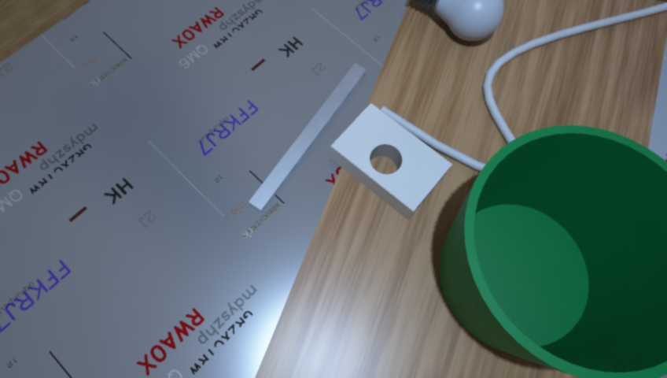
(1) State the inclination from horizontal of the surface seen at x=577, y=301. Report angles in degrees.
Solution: 0
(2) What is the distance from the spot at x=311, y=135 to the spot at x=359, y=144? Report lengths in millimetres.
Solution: 41
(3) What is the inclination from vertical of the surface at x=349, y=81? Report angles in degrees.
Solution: 90
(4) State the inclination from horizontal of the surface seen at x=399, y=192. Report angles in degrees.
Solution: 0
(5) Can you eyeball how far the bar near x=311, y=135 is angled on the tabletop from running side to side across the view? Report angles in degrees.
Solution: 57
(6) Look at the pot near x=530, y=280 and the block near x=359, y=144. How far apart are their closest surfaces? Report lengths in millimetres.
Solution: 25
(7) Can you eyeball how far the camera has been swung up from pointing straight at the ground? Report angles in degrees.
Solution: 19
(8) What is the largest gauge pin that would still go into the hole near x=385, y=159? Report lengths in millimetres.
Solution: 23
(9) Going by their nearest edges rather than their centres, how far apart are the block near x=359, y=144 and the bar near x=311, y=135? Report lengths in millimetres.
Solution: 17
